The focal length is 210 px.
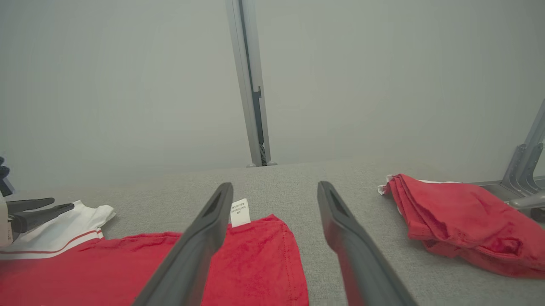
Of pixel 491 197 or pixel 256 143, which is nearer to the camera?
pixel 491 197

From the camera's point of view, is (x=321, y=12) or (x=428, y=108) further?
(x=428, y=108)

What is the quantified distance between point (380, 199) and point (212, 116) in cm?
55.9

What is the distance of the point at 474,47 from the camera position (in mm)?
580

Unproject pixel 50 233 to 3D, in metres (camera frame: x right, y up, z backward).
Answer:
(-0.327, -0.094, -0.297)

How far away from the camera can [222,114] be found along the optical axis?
68.3 centimetres

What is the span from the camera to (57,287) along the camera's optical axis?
0.708 feet

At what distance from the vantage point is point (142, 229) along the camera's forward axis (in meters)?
0.29

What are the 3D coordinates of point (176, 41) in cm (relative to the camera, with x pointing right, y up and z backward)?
(-27.2, 36.4, -58.8)

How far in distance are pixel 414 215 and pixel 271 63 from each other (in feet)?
1.82

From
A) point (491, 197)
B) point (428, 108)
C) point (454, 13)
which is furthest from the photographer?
point (428, 108)

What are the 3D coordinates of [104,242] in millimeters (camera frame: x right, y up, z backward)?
(-210, -92, -260)

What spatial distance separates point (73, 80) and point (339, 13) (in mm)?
806

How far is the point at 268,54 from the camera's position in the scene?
0.61 meters

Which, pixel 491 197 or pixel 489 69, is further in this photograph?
pixel 489 69

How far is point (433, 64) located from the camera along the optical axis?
0.61 meters

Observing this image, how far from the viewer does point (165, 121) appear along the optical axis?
2.258ft

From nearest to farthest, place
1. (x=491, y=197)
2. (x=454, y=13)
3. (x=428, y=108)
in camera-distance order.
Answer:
(x=491, y=197) < (x=454, y=13) < (x=428, y=108)

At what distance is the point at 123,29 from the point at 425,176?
822mm

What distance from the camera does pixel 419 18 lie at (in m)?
0.55

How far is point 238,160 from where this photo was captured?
757 mm

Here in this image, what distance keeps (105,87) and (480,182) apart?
137.0 centimetres

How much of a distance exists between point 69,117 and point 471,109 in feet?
4.32
